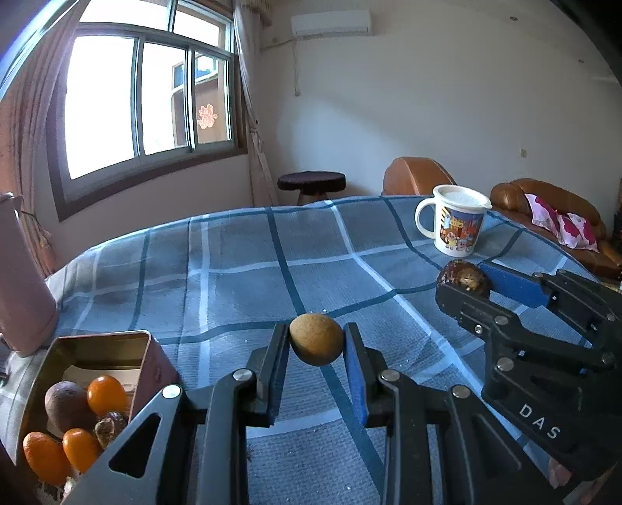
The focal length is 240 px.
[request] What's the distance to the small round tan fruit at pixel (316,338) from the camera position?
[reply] roughly 10.4 cm
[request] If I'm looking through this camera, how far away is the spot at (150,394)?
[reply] roughly 11.7 cm
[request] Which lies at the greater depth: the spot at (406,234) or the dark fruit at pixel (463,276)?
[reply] the spot at (406,234)
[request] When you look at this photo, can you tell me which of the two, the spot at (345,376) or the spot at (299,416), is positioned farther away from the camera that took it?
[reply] the spot at (345,376)
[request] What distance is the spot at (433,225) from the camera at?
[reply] roughly 38.0 cm
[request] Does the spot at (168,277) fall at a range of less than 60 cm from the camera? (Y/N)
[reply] Y
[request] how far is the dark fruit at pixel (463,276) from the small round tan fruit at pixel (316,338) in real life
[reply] roughly 9.3 cm
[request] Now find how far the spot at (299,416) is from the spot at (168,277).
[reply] roughly 25.1 cm
